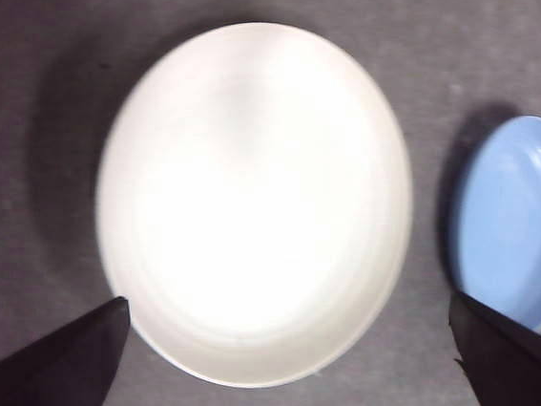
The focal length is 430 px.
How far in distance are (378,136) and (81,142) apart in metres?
0.182

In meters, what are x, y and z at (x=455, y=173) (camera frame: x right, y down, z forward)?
(0.157, -0.025, 0.361)

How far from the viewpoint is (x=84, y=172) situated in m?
0.218

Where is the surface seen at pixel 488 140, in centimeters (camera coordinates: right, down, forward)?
(17.5, -5.0, 34.1)

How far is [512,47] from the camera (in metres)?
0.392

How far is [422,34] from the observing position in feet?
1.087

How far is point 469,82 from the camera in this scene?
36.3cm

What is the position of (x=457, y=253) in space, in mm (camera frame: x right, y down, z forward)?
(150, 41, 341)

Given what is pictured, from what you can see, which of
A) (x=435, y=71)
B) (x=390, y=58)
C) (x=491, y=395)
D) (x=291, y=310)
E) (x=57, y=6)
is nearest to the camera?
(x=491, y=395)

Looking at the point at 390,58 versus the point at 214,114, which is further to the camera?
the point at 390,58

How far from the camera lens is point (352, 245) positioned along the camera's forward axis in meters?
0.308

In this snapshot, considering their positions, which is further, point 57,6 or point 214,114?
point 214,114

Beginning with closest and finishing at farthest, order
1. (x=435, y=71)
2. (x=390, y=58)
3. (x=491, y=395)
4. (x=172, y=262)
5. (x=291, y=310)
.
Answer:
(x=491, y=395) < (x=172, y=262) < (x=291, y=310) < (x=390, y=58) < (x=435, y=71)

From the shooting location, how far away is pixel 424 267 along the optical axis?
1.141 ft

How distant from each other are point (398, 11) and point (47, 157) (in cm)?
25.7

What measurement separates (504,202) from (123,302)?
36.5cm

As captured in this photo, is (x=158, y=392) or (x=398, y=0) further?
(x=398, y=0)

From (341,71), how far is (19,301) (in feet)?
0.698

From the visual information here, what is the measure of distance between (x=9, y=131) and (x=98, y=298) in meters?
0.089

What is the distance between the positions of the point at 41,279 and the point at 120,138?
0.253 ft

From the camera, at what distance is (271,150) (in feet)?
0.882

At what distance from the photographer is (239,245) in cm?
26.2

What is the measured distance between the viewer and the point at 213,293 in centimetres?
25.5
